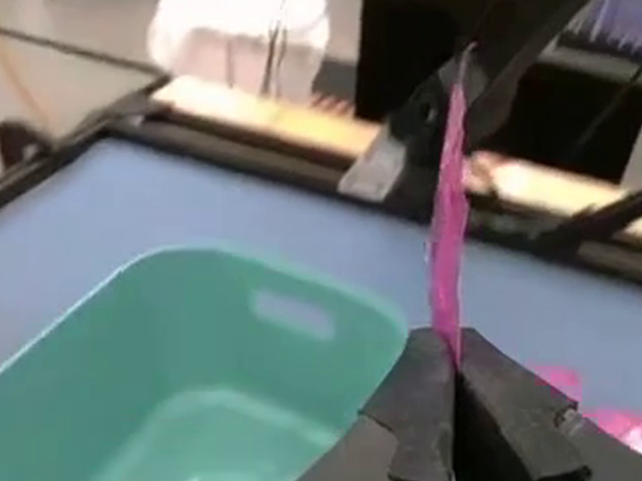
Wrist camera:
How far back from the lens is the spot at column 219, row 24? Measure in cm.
178.6cm
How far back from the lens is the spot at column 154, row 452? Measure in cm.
43.5cm
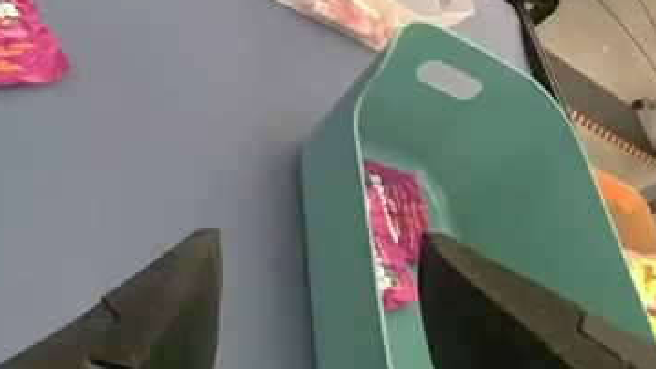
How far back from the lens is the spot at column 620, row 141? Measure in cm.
333.5cm
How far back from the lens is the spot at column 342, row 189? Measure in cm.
34.9cm
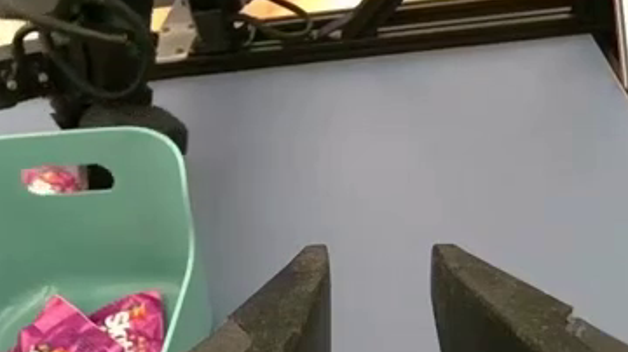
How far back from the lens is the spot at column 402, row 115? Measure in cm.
48.2cm
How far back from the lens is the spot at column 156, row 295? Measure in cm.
36.3cm
